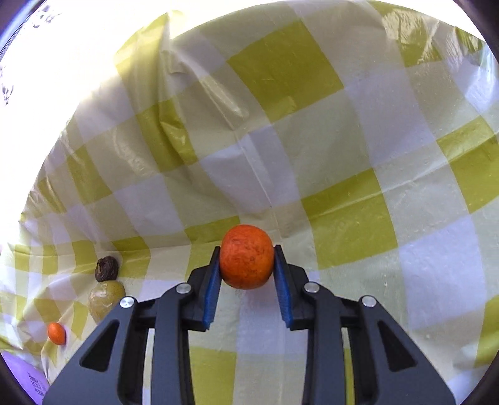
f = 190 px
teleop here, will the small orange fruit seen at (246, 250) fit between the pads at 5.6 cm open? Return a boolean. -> True
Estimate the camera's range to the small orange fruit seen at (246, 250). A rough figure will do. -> 10 cm.
